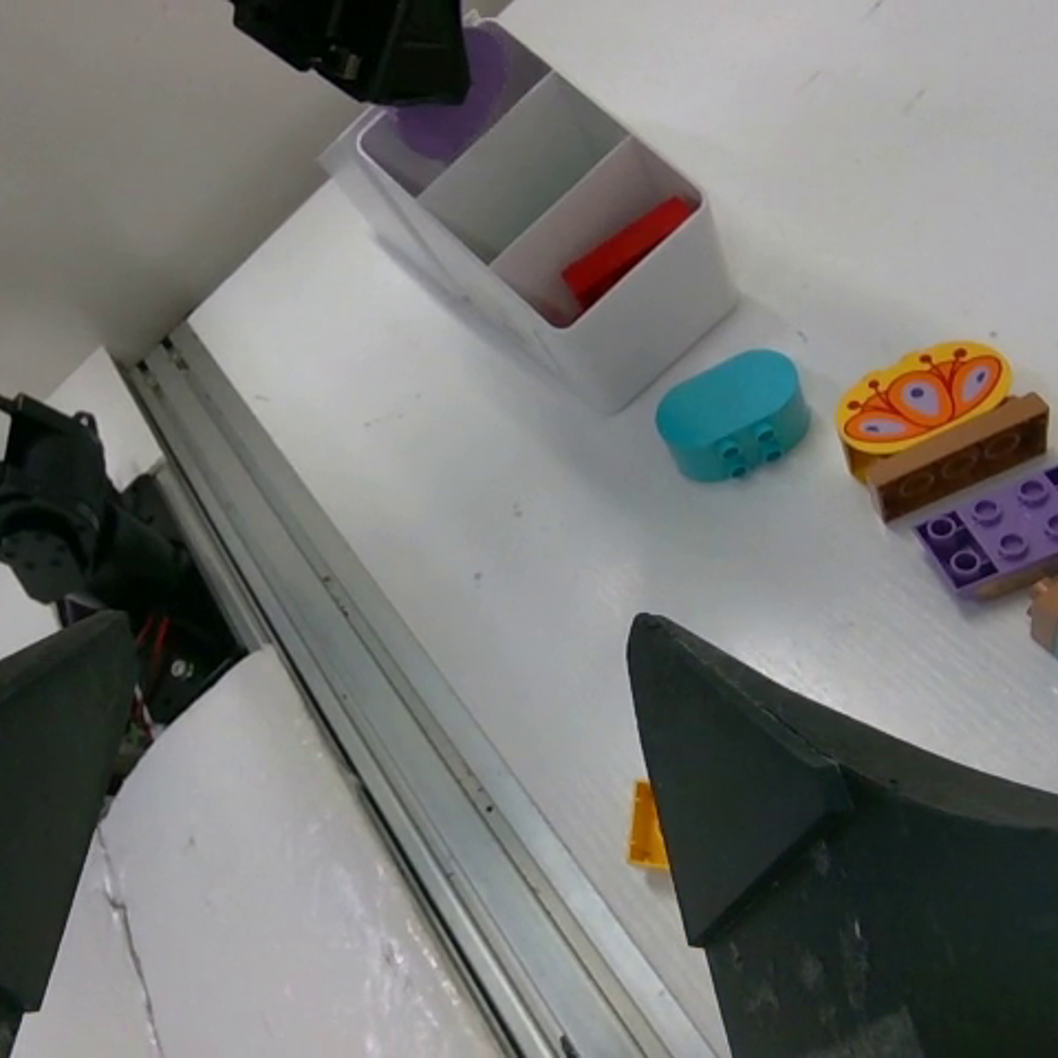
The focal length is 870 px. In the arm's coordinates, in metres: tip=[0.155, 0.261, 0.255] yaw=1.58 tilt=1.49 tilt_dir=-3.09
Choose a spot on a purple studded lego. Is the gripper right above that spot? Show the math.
Purple studded lego: pixel (1017, 534)
Where the gripper would land: (729, 895)
Error right in the image ≈ 0.128 m
Error up in the image ≈ 0.102 m
Image right, in the arm's axes = (cos(yaw), sin(yaw)) = (cos(1.58), sin(1.58)) = (-0.009, 1.000)
Image up, in the arm's axes = (-sin(yaw), cos(yaw)) = (-1.000, -0.009)
Move = error right × image right + error up × image up = 0.128 × (-0.009, 1.000) + 0.102 × (-1.000, -0.009) = (-0.103, 0.127) m
Goal = tip + move = (0.155, 0.261) + (-0.103, 0.127) = (0.052, 0.388) m
Length of the move = √((-0.103)² + 0.127²) = 0.164 m
Lined up (within 0.02 m)? 0.164 ≥ 0.02, so no
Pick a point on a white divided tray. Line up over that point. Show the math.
White divided tray: pixel (512, 210)
Where the gripper would land: (729, 895)
Error right in the image ≈ -0.025 m
Error up in the image ≈ 0.326 m
Image right, in the arm's axes = (cos(yaw), sin(yaw)) = (cos(1.58), sin(1.58)) = (-0.009, 1.000)
Image up, in the arm's axes = (-sin(yaw), cos(yaw)) = (-1.000, -0.009)
Move = error right × image right + error up × image up = -0.025 × (-0.009, 1.000) + 0.326 × (-1.000, -0.009) = (-0.326, -0.028) m
Goal = tip + move = (0.155, 0.261) + (-0.326, -0.028) = (-0.171, 0.233) m
Length of the move = √((-0.326)² + (-0.028)²) = 0.327 m
Lined up already (within 0.02 m)? 0.327 ≥ 0.02, so no
